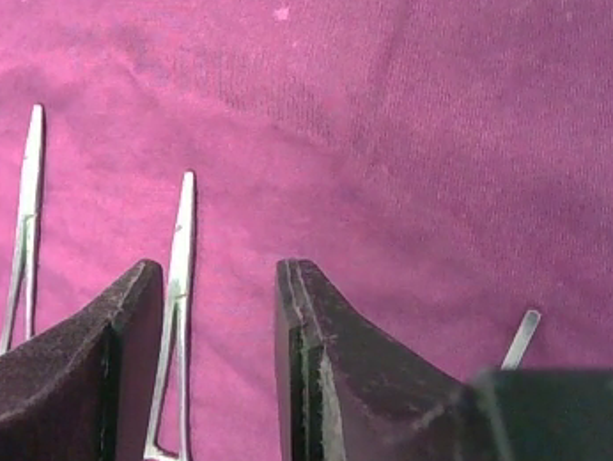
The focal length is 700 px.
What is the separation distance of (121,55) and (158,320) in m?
0.115

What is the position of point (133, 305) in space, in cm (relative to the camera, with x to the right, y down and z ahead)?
(-2.8, 1.2, 11.0)

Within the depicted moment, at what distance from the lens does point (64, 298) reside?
0.262 m

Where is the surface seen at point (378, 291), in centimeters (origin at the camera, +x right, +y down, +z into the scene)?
(2.1, 1.8, 21.0)

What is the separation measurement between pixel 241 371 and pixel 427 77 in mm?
116

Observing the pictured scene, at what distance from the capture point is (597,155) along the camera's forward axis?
6.96 inches

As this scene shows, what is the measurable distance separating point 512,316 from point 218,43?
4.55 inches

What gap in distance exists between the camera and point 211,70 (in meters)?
0.211

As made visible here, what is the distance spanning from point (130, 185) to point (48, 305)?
68 mm

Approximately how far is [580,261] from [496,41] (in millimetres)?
60

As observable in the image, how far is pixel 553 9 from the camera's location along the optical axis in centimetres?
17.2

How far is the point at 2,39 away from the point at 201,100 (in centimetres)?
8.5

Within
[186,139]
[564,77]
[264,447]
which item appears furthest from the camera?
[264,447]

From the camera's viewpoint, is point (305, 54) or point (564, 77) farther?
point (305, 54)

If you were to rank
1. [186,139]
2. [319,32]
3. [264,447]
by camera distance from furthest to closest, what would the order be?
[264,447], [186,139], [319,32]

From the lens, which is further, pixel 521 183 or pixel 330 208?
pixel 330 208

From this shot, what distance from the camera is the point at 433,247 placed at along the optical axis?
0.199 m

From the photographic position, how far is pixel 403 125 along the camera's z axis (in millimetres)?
193

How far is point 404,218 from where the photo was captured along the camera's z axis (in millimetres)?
200

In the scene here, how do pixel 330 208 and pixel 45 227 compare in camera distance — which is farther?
pixel 45 227

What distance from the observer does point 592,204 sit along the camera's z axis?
18.0cm

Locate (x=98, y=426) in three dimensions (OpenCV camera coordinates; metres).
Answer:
(-0.024, 0.023, 0.081)

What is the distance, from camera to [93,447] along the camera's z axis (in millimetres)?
78
